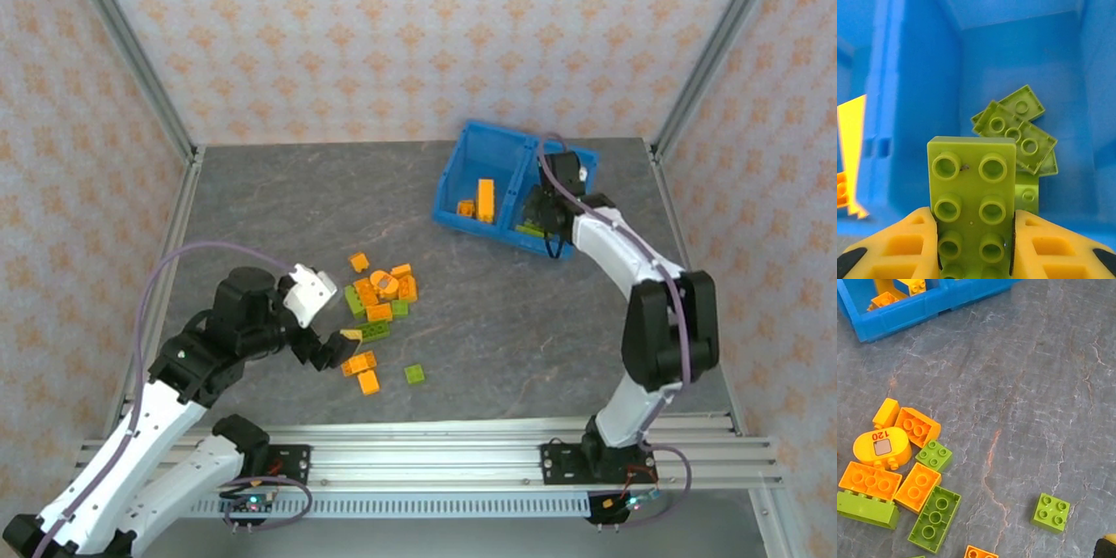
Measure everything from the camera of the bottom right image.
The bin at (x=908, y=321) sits 41 cm from the gripper's fingertips.
